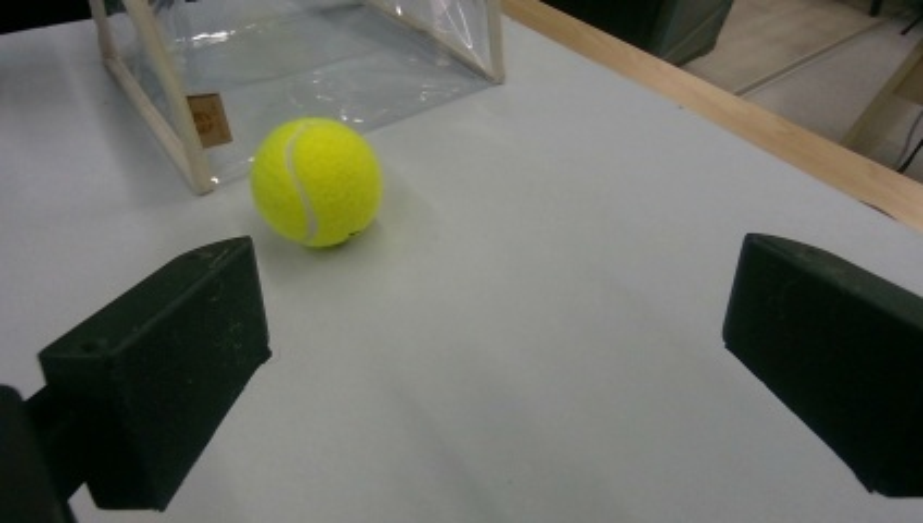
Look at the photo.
For a two-finger grasp, how wide is the ball at <318, 184> in mm?
Answer:
Looks like 62 millimeters.
Range to the ball at <318, 184> in mm?
Answer:
Somewhere near 218 millimeters.
